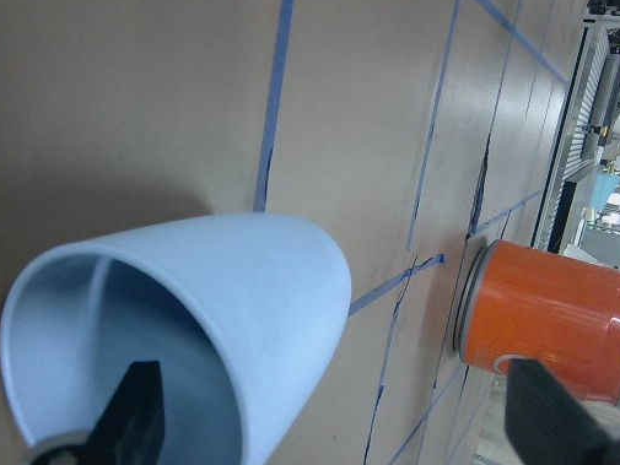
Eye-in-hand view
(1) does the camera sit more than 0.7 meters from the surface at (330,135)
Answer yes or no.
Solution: no
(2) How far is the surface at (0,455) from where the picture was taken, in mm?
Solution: around 169 millimeters
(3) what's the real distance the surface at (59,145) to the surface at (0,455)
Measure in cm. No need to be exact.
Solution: around 9 centimeters
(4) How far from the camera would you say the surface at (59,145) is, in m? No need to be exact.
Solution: around 0.16 meters
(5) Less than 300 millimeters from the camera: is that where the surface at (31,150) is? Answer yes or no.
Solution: yes
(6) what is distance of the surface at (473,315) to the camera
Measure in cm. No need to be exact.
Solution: around 75 centimeters
